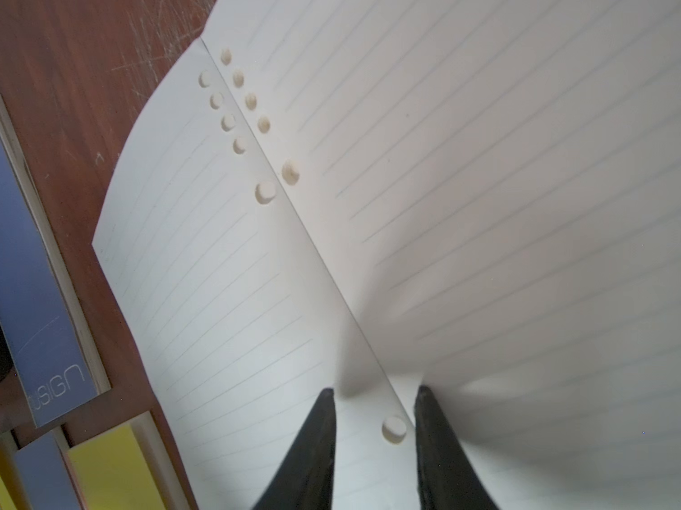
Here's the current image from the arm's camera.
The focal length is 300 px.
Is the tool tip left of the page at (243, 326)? No.
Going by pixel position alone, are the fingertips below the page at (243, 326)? Yes.
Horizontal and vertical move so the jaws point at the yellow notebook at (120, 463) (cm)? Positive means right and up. -17.2, -12.5
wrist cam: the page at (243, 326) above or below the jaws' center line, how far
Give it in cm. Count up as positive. 0.4
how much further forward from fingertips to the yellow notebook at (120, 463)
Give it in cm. 5.1
